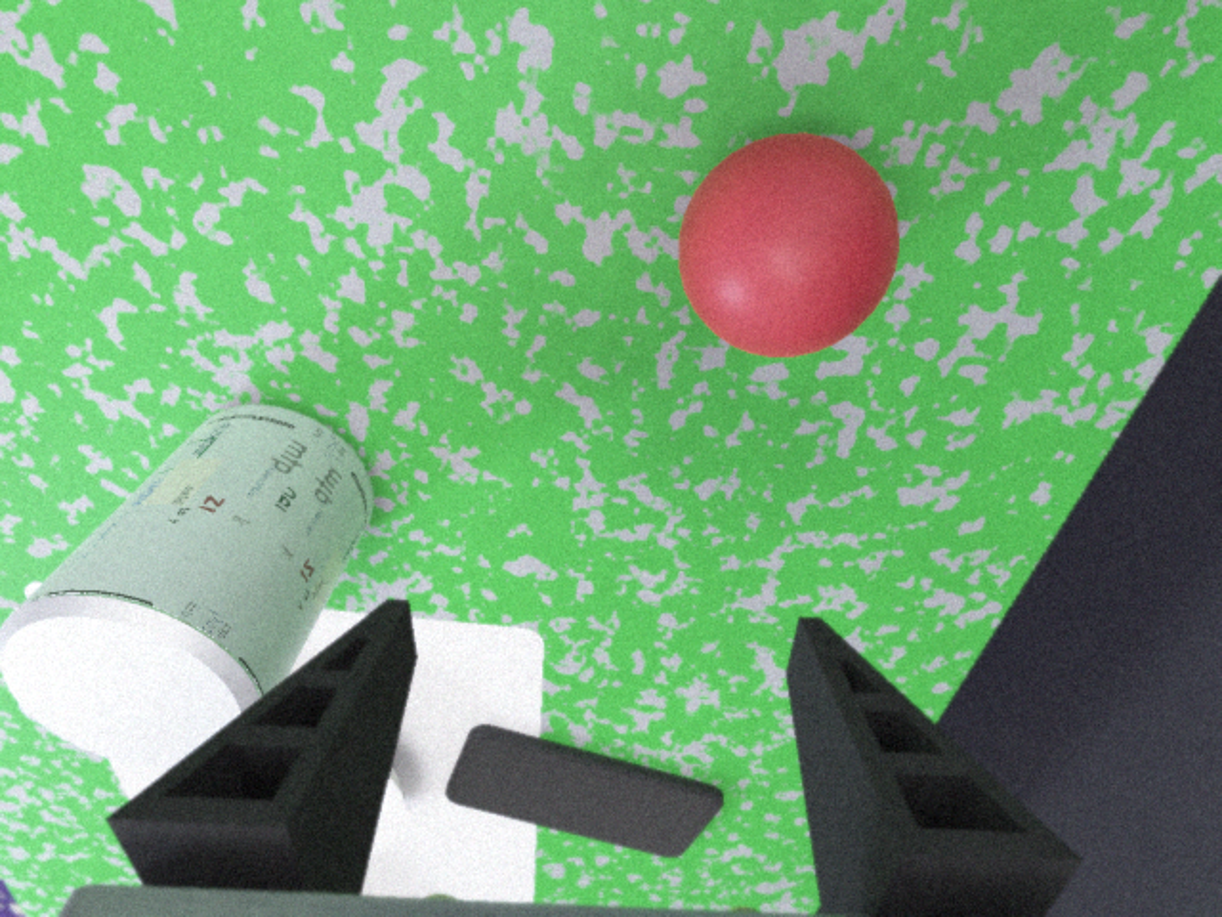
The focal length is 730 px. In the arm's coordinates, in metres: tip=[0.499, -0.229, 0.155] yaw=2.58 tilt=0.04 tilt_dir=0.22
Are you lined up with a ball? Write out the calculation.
Ball: pixel (789, 245)
Going straight down, the gripper lands at: (627, 327)
Gap right in the picture: about 0.039 m
Gap up in the picture: about 0.049 m
Picture right, in the arm's axes = (cos(yaw), sin(yaw)) = (cos(2.58), sin(2.58)) = (-0.846, 0.533)
Picture up, in the arm's axes = (-sin(yaw), cos(yaw)) = (-0.533, -0.846)
Move = gap right * picture right + gap up * picture up = 0.039 * (-0.846, 0.533) + 0.049 * (-0.533, -0.846) = (-0.059, -0.021) m
Target = tip + move = (0.499, -0.229) + (-0.059, -0.021) = (0.440, -0.250) m
Length of the move = sqrt((-0.059)^2 + (-0.021)^2) = 0.063 m
Lined up (within 0.02 m)? 0.063 >= 0.02, so no
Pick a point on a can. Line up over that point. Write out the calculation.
Can: pixel (191, 589)
Going straight down, the gripper lands at: (627, 327)
Gap right in the picture: about -0.116 m
Gap up in the picture: about -0.043 m
Picture right, in the arm's axes = (cos(yaw), sin(yaw)) = (cos(2.58), sin(2.58)) = (-0.846, 0.533)
Picture up, in the arm's axes = (-sin(yaw), cos(yaw)) = (-0.533, -0.846)
Move = gap right * picture right + gap up * picture up = -0.116 * (-0.846, 0.533) + (-0.043) * (-0.533, -0.846) = (0.121, -0.025) m
Target = tip + move = (0.499, -0.229) + (0.121, -0.025) = (0.620, -0.254) m
Length of the move = sqrt(0.121^2 + (-0.025)^2) = 0.124 m
Lined up already (within 0.02 m)? 0.124 >= 0.02, so no
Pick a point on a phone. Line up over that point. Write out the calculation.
Phone: pixel (581, 791)
Going straight down, the gripper lands at: (627, 327)
Gap right in the picture: about -0.012 m
Gap up in the picture: about -0.269 m
Picture right, in the arm's axes = (cos(yaw), sin(yaw)) = (cos(2.58), sin(2.58)) = (-0.846, 0.533)
Picture up, in the arm's axes = (-sin(yaw), cos(yaw)) = (-0.533, -0.846)
Move = gap right * picture right + gap up * picture up = -0.012 * (-0.846, 0.533) + (-0.269) * (-0.533, -0.846) = (0.154, 0.221) m
Target = tip + move = (0.499, -0.229) + (0.154, 0.221) = (0.653, -0.008) m
Length of the move = sqrt(0.154^2 + 0.221^2) = 0.269 m
Lined up already (within 0.02 m)? 0.269 >= 0.02, so no
